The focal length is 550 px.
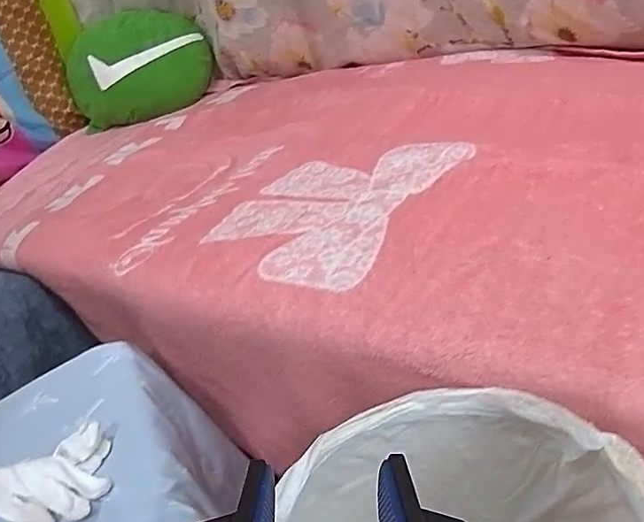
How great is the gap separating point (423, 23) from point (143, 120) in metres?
0.668

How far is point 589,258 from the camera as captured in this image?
1.244 feet

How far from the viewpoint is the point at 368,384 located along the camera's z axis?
39.7 cm

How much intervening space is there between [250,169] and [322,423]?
0.385 metres

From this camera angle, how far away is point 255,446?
1.823 feet

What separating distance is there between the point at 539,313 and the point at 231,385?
1.002ft

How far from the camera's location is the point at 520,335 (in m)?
0.335

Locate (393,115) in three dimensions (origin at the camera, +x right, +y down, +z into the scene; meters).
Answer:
(0.095, -0.199, 0.722)

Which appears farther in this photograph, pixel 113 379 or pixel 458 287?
pixel 113 379

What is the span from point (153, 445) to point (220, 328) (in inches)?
4.85

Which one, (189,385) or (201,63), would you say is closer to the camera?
(189,385)

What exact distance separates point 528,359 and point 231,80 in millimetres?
1129

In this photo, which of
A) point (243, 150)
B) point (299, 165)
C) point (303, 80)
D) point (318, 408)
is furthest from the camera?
point (303, 80)

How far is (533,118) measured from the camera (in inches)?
23.84

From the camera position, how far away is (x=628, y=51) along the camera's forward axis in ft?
2.373

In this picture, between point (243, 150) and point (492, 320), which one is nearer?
point (492, 320)

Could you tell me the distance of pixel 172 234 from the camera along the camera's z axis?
0.604m

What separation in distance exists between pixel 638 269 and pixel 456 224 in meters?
0.164

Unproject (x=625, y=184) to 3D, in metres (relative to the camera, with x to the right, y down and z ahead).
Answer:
(0.274, -0.079, 0.443)

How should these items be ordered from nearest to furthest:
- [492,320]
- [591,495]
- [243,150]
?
1. [591,495]
2. [492,320]
3. [243,150]

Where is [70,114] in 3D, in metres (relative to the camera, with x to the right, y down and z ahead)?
(-0.609, -0.378, 1.218)

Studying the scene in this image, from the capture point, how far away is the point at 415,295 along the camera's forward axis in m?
0.402

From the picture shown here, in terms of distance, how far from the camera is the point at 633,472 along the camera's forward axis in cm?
25.1
